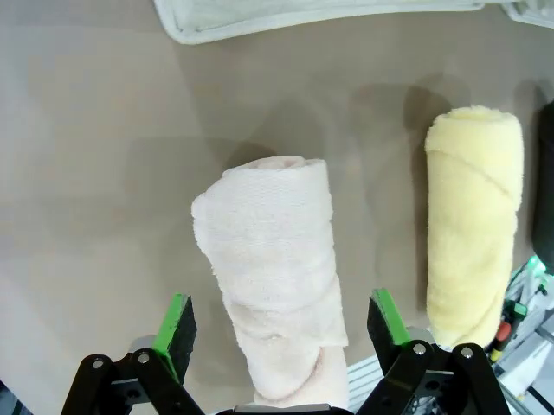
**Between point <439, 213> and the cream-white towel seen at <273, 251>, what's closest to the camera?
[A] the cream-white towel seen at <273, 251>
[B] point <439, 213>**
[A]

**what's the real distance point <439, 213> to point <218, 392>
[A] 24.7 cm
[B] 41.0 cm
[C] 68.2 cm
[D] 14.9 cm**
[A]

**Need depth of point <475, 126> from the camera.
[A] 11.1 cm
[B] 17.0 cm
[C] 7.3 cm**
[B]

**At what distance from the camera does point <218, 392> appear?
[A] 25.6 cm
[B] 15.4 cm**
[A]

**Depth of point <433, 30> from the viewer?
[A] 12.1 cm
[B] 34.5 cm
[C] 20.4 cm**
[C]

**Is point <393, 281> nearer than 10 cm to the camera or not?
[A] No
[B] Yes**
[A]

